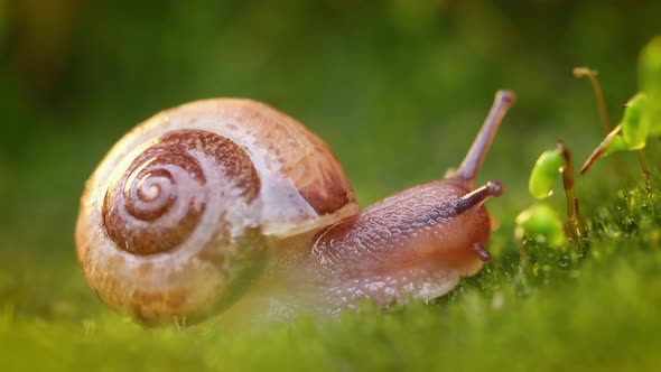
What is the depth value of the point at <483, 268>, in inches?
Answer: 2.4 inches
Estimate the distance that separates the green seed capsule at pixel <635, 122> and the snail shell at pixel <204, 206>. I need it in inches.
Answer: 1.0 inches
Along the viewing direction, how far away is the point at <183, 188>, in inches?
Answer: 2.4 inches
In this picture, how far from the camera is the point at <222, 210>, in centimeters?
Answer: 6.0 centimeters
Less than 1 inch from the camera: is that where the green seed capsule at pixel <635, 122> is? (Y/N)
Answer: N
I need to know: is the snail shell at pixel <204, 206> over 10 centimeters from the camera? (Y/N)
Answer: N
